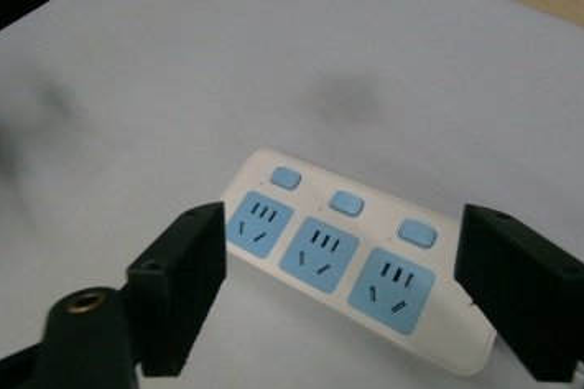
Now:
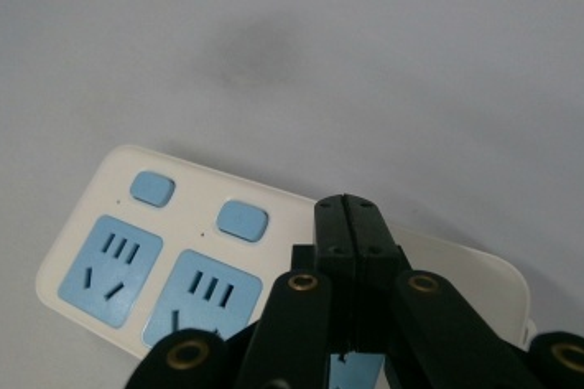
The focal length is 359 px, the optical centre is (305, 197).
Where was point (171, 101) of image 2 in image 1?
[284, 123]
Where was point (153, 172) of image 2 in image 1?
[287, 168]
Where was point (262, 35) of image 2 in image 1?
[352, 86]
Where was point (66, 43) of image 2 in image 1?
[202, 71]
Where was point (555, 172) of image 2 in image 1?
[545, 201]
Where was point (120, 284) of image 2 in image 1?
[264, 233]
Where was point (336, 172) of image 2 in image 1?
[400, 185]
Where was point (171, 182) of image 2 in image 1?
[299, 175]
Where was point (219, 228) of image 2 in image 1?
[331, 206]
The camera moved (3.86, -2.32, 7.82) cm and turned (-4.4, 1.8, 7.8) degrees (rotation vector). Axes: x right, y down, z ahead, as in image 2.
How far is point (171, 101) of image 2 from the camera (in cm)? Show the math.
Same point in image 1: (284, 123)
Lens distortion: small
Corrected for the turn = (284, 123) rotated by (4.4, -1.8, -7.8) degrees = (260, 98)
Disparity in x = 260 − 171 = 89 px
Pixels from centre = 260 − 305 = -45 px
Depth = (focal length × move right − pixels from centre × move ahead) ÷ disparity = (359 × 3.86 − (-45) × 7.82) ÷ 89 = (1385.74 − (-351.9)) ÷ 89 = 1737.64 ÷ 89 = 19.5 cm
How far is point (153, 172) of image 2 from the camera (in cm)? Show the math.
Same point in image 1: (287, 168)
Lens distortion: small
Corrected for the turn = (287, 168) rotated by (4.4, -1.8, -7.8) degrees = (270, 144)
Disparity in x = 270 − 153 = 117 px
Pixels from centre = 270 − 305 = -35 px
Depth = (focal length × move right − pixels from centre × move ahead) ÷ disparity = (359 × 3.86 − (-35) × 7.82) ÷ 117 = (1385.74 − (-273.7)) ÷ 117 = 1659.44 ÷ 117 = 14.2 cm
